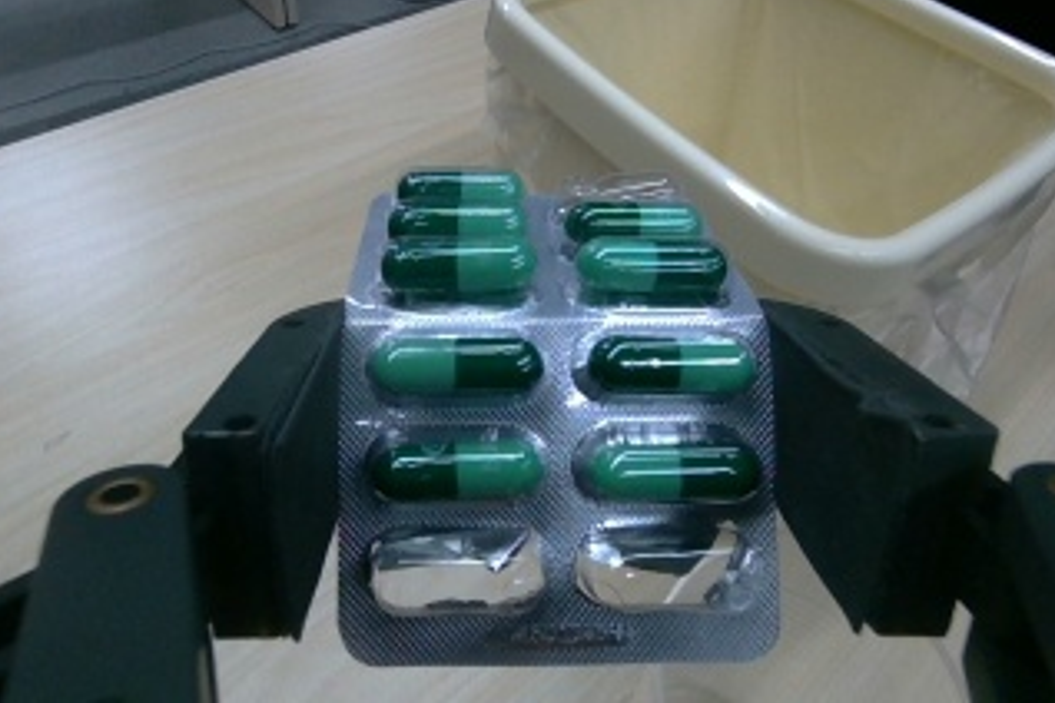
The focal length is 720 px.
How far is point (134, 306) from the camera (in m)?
0.331
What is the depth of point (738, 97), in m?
0.341
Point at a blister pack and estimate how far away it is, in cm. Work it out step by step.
Location: (559, 452)
Opposite edges: (343, 417), (771, 417)
Span in the image = 771 - 343 = 428 px
Actual span: about 5.3 cm
Distance = focal length * actual span / span in the image = 720 * 5.3 / 428 = 8.9 cm
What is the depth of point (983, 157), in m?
0.268
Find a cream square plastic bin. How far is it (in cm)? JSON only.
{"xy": [867, 130], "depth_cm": 30.1}
